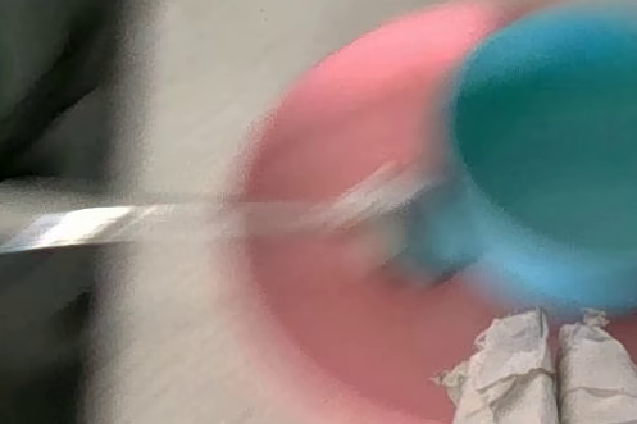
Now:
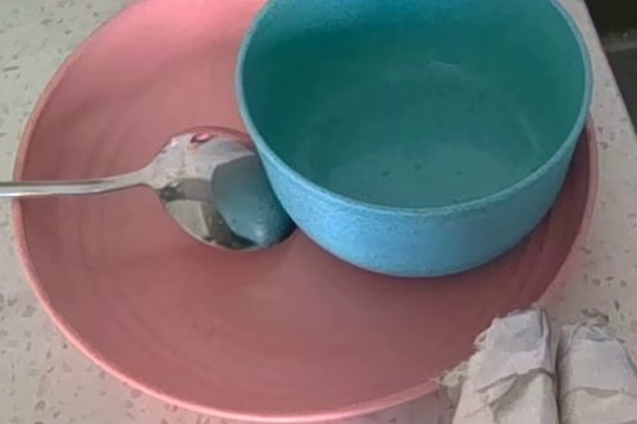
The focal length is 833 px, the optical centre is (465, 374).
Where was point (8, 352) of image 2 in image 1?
[214, 355]
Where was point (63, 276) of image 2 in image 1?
[267, 292]
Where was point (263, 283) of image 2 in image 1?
[439, 309]
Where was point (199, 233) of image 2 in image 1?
[385, 259]
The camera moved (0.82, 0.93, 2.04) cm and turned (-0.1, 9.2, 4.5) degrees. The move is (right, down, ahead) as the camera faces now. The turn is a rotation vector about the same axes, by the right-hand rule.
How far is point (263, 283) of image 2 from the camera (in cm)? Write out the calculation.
Same point in image 1: (439, 309)
Lens distortion: small
Without the rotation = (439, 309) rotated by (0.1, -9.2, -4.5) degrees = (298, 314)
Disparity in x = 298 - 263 = 35 px
Pixels from centre = 298 - 465 = -167 px
Depth = (focal length * move right - pixels from centre * move ahead) / disparity = (833 * 0.82 - (-167) * 2.04) / 35 = (683.06 - (-340.68)) / 35 = 1023.74 / 35 = 29.2 cm
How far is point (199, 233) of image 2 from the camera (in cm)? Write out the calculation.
Same point in image 1: (385, 259)
Lens distortion: small
Without the rotation = (385, 259) rotated by (0.1, -9.2, -4.5) degrees = (238, 266)
Disparity in x = 238 - 199 = 39 px
Pixels from centre = 238 - 465 = -227 px
Depth = (focal length * move right - pixels from centre * move ahead) / disparity = (833 * 0.82 - (-227) * 2.04) / 39 = (683.06 - (-463.08)) / 39 = 1146.14 / 39 = 29.4 cm
